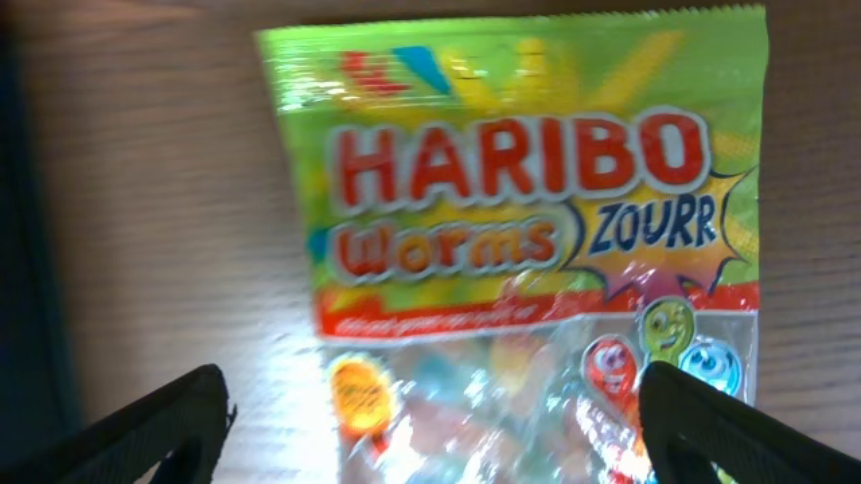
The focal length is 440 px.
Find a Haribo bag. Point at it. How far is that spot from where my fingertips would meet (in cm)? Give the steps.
Where the fingertips would meet: at (425, 399), depth ≈ 9.5 cm
Haribo bag: at (525, 149), depth ≈ 12.6 cm
Forward = object depth - fingertip depth = 12.6 - 9.5 = 3.1 cm
Right of the fingertips ≈ 2.9 cm
Down from the fingertips ≈ -6.1 cm
Straight-line distance = √(forward² + right² + down²) = √(3.1² + 2.9² + (-6.1)²) = 7.4 cm
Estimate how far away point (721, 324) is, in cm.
12.9
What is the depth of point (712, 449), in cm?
6.8
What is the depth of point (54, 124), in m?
0.138
